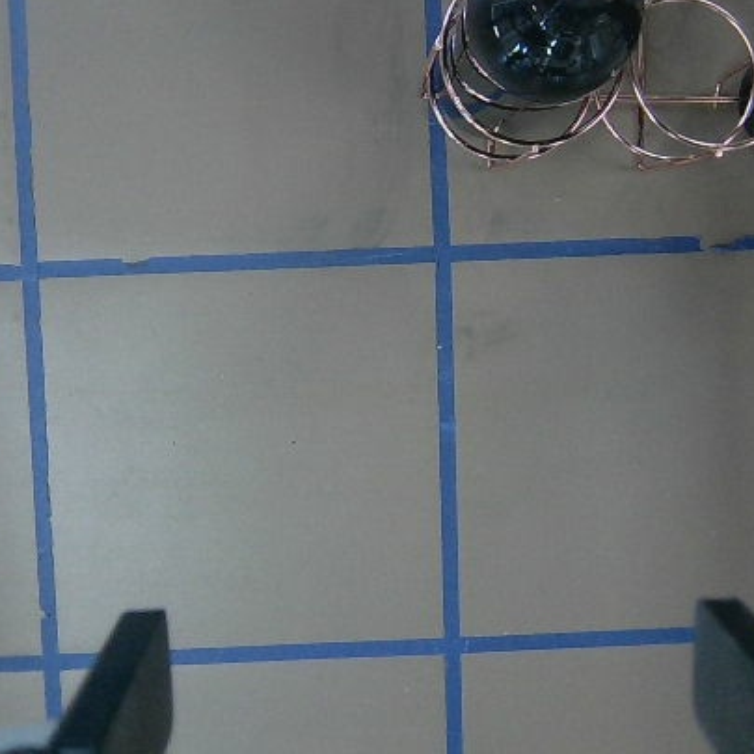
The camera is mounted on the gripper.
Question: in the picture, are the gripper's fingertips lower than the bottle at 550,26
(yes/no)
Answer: yes

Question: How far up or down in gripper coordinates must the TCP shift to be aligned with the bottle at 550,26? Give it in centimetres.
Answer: 14.8 centimetres up

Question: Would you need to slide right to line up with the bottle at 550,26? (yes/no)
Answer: yes

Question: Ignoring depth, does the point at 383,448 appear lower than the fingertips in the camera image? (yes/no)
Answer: no

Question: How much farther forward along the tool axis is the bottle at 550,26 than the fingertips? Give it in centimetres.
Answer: roughly 17.9 centimetres

